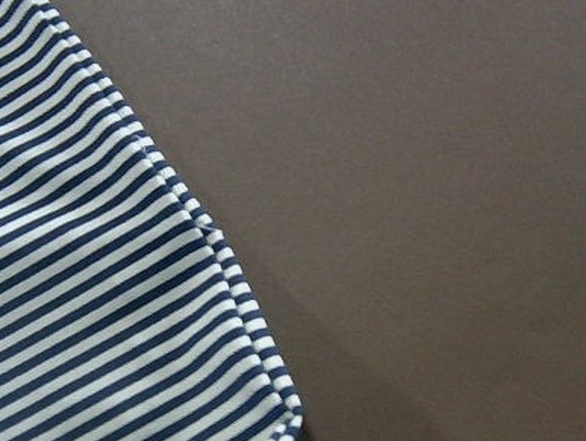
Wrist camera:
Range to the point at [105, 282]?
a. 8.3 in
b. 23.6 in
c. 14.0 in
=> a.
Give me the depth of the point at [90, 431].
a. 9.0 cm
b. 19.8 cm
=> b.
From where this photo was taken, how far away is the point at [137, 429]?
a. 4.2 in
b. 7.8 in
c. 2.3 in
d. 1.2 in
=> b.
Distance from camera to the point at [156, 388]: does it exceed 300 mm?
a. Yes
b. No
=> b.
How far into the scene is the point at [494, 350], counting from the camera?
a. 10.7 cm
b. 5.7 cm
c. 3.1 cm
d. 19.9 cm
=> d.
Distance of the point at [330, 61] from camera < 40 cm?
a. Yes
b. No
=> a.
